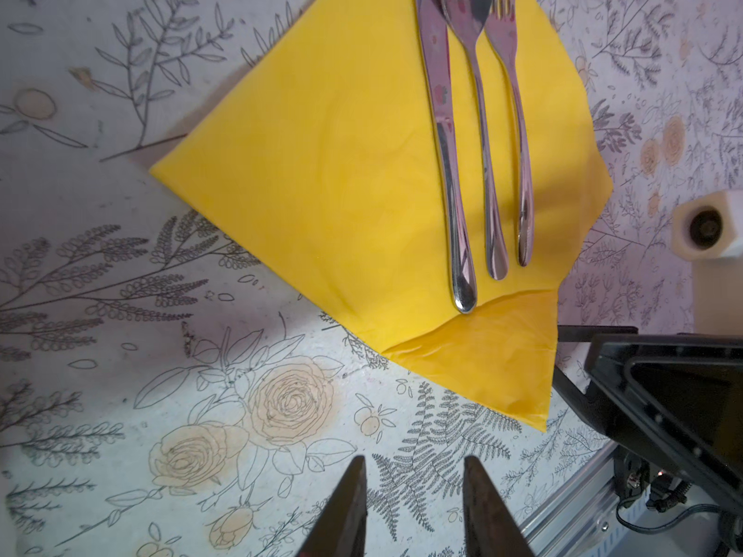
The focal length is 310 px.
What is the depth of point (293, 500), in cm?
15.3
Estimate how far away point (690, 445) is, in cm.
11.7
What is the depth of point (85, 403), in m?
0.110
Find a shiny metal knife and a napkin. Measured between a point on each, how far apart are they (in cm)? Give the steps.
Shiny metal knife: at (431, 22), depth ~ 14.6 cm
Napkin: at (307, 166), depth ~ 13.0 cm
Gap across the image ~ 8.7 cm
Depth gap = 14.6 - 13.0 = 1.6 cm
Distance = sqrt(gap across the image**2 + depth gap**2) = sqrt(8.7**2 + 1.6**2) = 8.8 cm
